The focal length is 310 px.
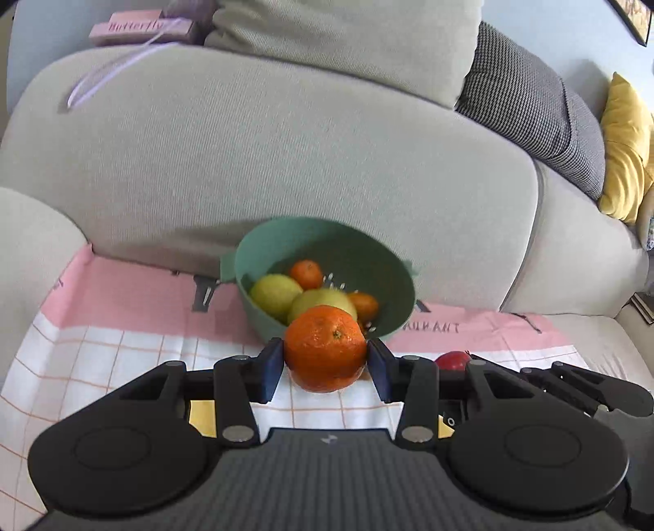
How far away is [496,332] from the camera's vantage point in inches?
17.41

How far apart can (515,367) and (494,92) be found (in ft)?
1.537

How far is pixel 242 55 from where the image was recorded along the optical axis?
1.082ft

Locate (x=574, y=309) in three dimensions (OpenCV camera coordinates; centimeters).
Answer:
(65.9, 10.5, 62.0)

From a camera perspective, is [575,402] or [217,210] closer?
[575,402]

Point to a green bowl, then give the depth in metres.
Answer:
(368, 261), 0.395 metres

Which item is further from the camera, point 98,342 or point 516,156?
point 516,156

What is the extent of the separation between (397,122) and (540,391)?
0.394 metres

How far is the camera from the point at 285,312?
0.959 feet

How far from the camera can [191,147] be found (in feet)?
1.069

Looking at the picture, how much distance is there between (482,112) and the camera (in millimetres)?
441

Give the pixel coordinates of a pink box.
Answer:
[141, 29]

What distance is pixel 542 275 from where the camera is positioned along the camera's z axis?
0.538 meters

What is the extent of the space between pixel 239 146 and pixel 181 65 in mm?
152

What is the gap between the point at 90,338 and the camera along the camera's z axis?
0.805ft

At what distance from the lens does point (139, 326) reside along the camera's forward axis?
28.2cm

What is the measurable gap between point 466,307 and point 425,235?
18.1 centimetres

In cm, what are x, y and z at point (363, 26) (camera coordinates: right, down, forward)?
(4.7, -34.1, 32.0)

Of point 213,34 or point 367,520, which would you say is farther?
point 213,34
